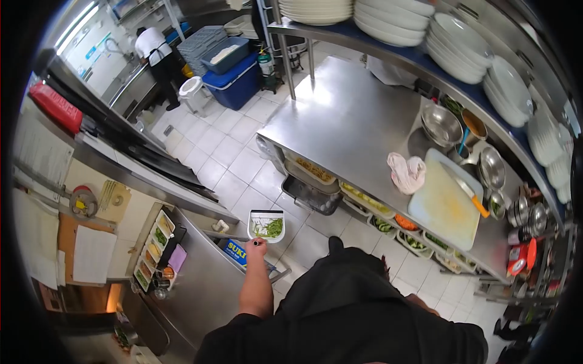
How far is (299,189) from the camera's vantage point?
4.300 feet

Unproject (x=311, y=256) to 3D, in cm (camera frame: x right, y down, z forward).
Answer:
(9.3, 62.6, 145.0)

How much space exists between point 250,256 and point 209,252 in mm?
540

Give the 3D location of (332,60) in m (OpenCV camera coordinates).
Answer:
(0.203, -0.742, 0.992)

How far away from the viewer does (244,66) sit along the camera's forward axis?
5.819ft

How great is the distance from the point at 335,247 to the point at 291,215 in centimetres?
47.9

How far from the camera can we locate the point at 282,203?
1.650m

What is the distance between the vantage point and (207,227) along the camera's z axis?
1.206 m

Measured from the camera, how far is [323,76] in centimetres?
95.3

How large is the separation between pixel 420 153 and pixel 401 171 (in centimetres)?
20.1

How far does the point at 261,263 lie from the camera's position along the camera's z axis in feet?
1.925

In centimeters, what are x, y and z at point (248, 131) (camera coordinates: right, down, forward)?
(-56.2, -52.7, 196.1)

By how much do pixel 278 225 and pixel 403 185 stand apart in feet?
3.287

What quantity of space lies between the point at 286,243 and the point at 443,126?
1.416 metres

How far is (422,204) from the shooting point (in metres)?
0.621

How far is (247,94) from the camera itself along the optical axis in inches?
80.61

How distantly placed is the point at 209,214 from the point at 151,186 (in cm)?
58.6

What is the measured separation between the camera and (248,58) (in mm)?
1810
